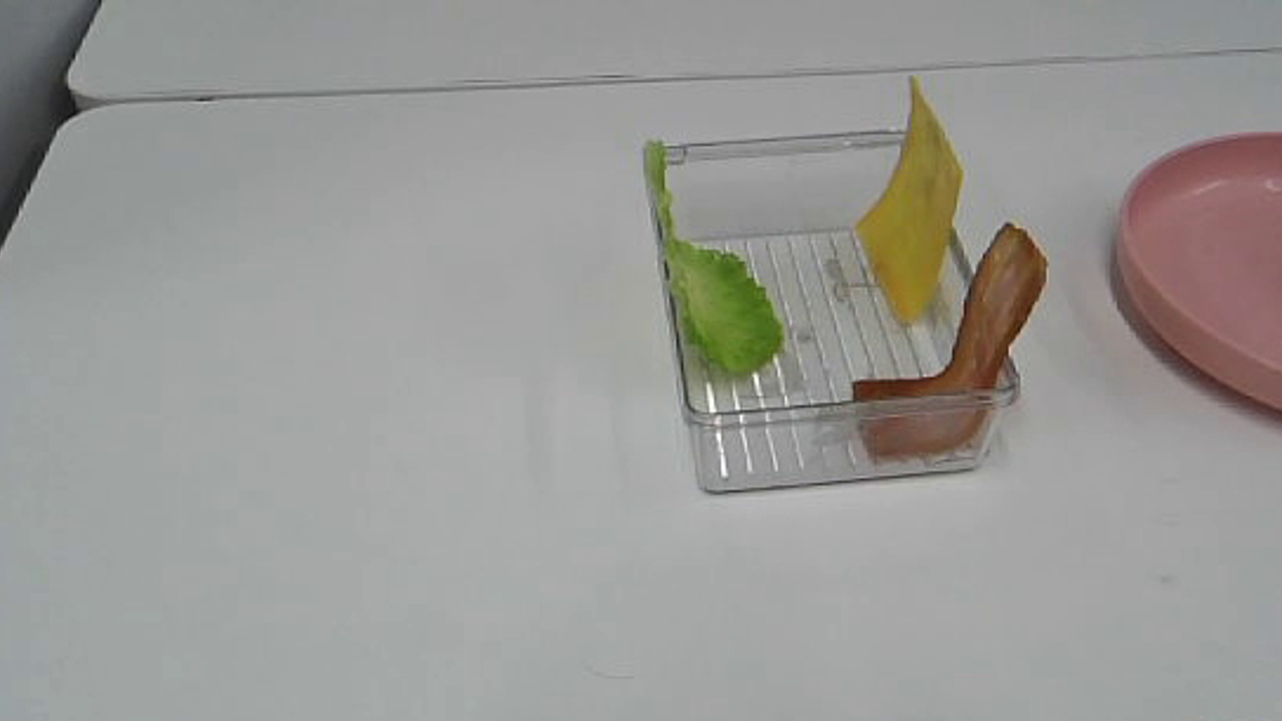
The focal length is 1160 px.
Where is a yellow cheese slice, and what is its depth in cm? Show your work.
Pixel: (903, 234)
Edges: (886, 298), (932, 110)
Apparent span = √((932 - 886)² + (298 - 110)²) = 194 px
Real span ≈ 8.7 cm
Distance from the camera = focal length × real span / apparent span = 1160 × 8.7 / 194 = 52.0 cm
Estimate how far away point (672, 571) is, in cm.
45.2
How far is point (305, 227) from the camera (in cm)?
59.3
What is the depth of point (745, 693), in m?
0.416
